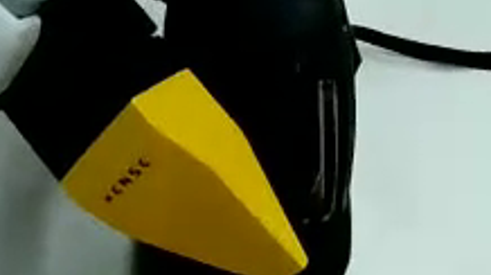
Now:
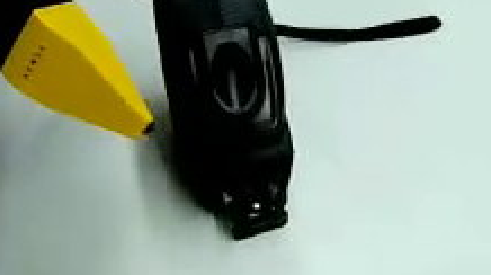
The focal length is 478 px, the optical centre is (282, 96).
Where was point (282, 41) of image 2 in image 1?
[376, 54]
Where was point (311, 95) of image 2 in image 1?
[400, 140]
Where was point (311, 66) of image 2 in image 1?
[410, 89]
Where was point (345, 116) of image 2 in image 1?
[439, 178]
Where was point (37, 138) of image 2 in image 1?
hidden
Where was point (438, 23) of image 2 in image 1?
out of view
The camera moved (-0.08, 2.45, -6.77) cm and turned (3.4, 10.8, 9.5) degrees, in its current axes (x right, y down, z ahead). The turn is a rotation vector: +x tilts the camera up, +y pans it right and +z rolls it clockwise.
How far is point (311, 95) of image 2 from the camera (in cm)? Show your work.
Match in image 1: (400, 140)
Lens distortion: small
Without the rotation = (400, 140) rotated by (-3.4, -10.8, -9.5) degrees = (316, 155)
Shift in y = 155 - 95 = 60 px
Pixels from centre = 155 - 96 = 59 px
Depth = (focal length * move down - pixels from centre * move ahead) / shift = (478 * 2.45 - 59 * (-6.77)) / 60 = (1171.1 - (-399.43)) / 60 = 1570.53 / 60 = 26.2 cm
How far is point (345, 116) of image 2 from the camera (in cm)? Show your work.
Match in image 1: (439, 178)
Lens distortion: too large to triangulate
Estimated depth ≈ 25.2 cm
